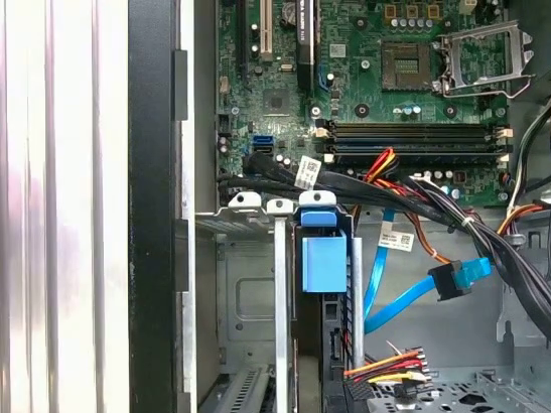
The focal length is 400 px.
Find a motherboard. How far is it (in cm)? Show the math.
Location: (331, 81)
Endpoints: (218, 103), (507, 103)
Apparent size = 507 − 218 = 289 px
Actual size ≈ 24.2 cm
Distance from the camera = focal length × actual size / apparent size = 400 × 24.2 / 289 = 33.5 cm
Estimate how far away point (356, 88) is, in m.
0.33
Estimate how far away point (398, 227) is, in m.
0.29
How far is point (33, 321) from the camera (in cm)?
33.8
